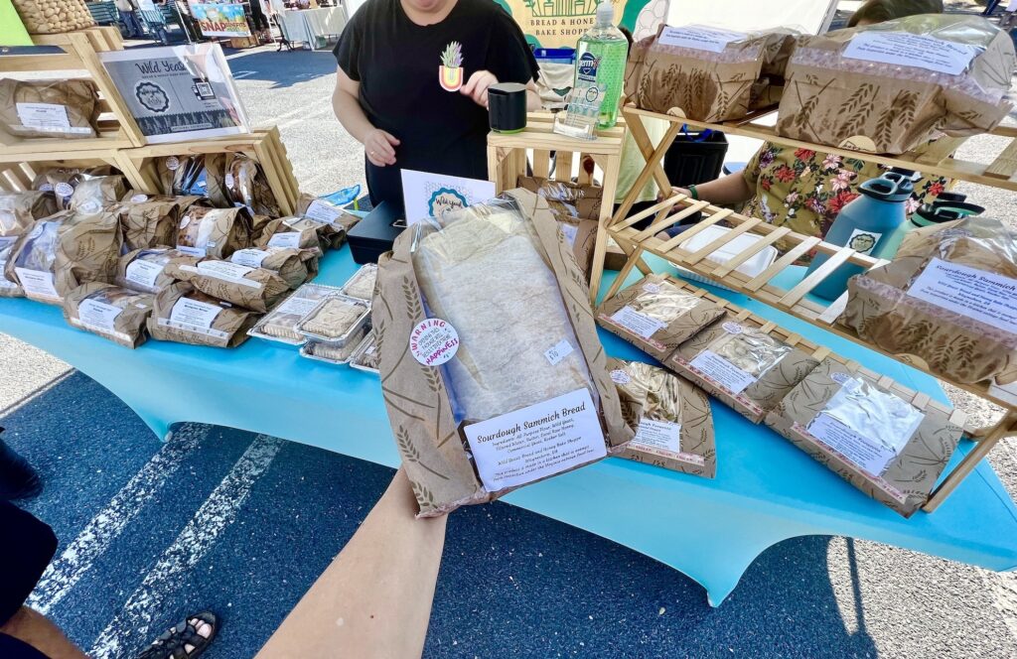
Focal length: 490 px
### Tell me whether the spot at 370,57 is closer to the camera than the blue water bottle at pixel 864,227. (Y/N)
N

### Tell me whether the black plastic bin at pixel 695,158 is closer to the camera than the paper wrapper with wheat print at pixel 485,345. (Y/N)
N

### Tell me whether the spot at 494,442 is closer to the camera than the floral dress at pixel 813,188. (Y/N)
Y

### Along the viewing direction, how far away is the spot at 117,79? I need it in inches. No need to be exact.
~35 inches

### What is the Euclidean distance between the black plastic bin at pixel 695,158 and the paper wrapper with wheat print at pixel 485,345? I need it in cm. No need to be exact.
~121 centimeters

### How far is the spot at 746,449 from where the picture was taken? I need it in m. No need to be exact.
~0.65 meters

